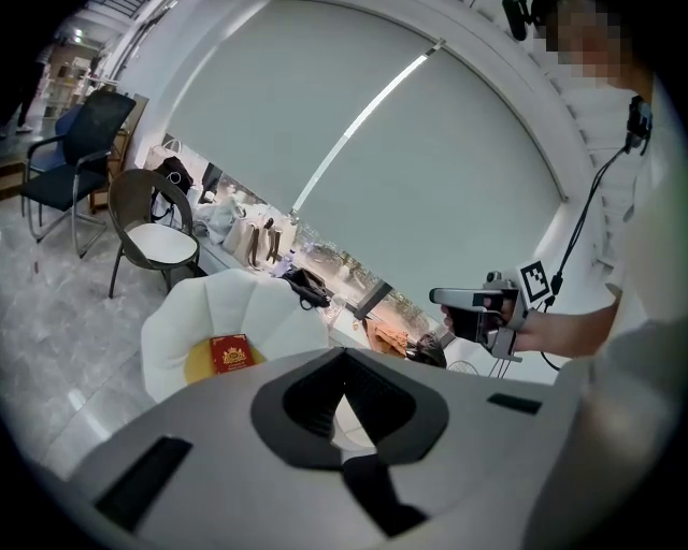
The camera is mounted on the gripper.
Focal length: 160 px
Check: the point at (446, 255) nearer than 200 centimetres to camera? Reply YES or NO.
YES
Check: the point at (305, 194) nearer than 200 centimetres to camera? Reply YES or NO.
YES
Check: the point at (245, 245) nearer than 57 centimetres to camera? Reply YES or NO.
NO
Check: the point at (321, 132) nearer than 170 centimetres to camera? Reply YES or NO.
YES
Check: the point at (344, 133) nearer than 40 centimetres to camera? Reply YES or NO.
NO
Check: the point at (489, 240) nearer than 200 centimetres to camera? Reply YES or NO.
YES
